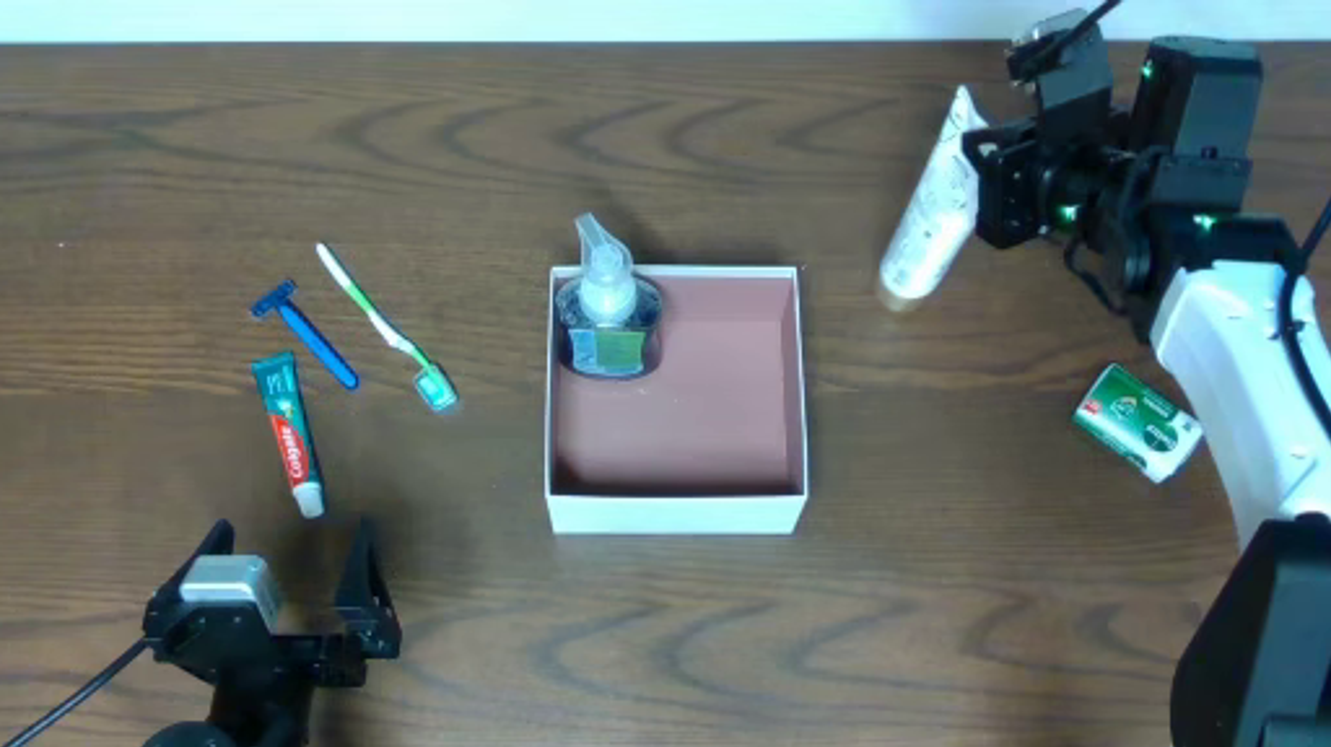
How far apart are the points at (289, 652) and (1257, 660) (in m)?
0.493
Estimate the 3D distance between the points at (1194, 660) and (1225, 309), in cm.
17.0
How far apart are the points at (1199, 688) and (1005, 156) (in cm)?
36.1
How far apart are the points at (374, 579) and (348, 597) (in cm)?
5.1
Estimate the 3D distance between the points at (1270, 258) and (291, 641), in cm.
56.4
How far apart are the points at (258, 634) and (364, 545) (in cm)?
8.1
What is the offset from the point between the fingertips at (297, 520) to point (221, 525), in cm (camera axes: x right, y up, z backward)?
-4.7, -0.3, 0.4
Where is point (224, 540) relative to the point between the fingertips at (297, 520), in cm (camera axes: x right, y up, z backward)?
-4.7, -1.3, -0.3
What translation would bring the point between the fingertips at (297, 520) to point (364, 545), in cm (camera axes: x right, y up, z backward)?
5.0, -1.4, 3.2
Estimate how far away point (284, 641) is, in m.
0.695
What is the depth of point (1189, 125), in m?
0.624
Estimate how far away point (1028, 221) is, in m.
0.762
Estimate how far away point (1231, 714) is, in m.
0.479
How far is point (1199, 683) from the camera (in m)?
0.508
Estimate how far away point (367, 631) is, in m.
0.707
